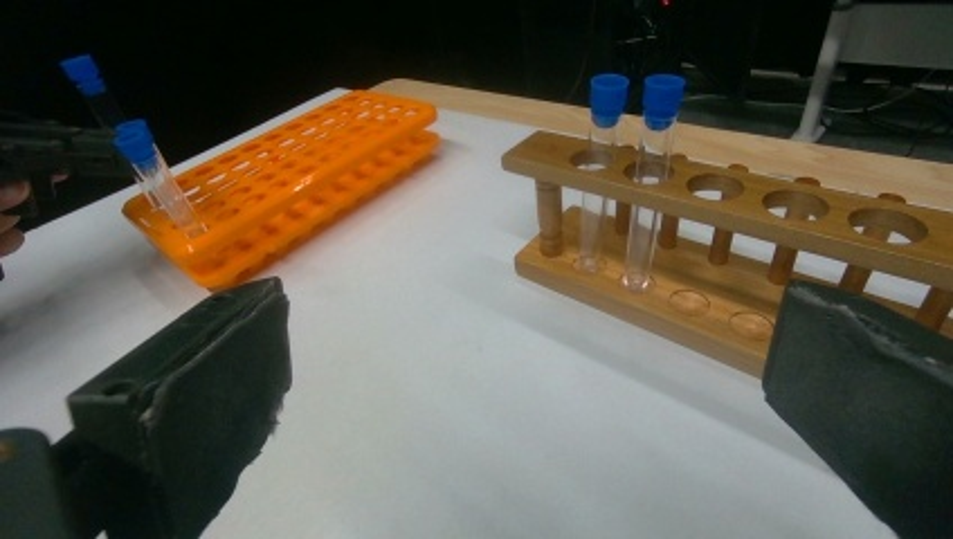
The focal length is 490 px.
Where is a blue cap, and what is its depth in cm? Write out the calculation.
Pixel: (607, 84)
Endpoints: (609, 75), (609, 126)
Apparent size = 126 - 75 = 51 px
Real size: about 2.3 cm
Distance = focal length * real size / apparent size = 490 * 2.3 / 51 = 22.1 cm
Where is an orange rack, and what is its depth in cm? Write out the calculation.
Pixel: (273, 192)
Endpoints: (163, 251), (435, 118)
Apparent size = sqrt((435 - 163)^2 + (251 - 118)^2) = 303 px
Real size: about 23.6 cm
Distance = focal length * real size / apparent size = 490 * 23.6 / 303 = 38.2 cm
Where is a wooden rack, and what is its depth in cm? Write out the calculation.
Pixel: (709, 304)
Endpoints: (707, 353), (741, 168)
Apparent size = sqrt((741 - 707)^2 + (353 - 168)^2) = 188 px
Real size: about 9.0 cm
Distance = focal length * real size / apparent size = 490 * 9.0 / 188 = 23.5 cm
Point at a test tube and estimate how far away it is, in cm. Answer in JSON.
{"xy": [664, 90], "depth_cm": 20.0}
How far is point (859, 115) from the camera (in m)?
1.588
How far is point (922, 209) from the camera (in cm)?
17.7
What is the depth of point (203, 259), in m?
0.322
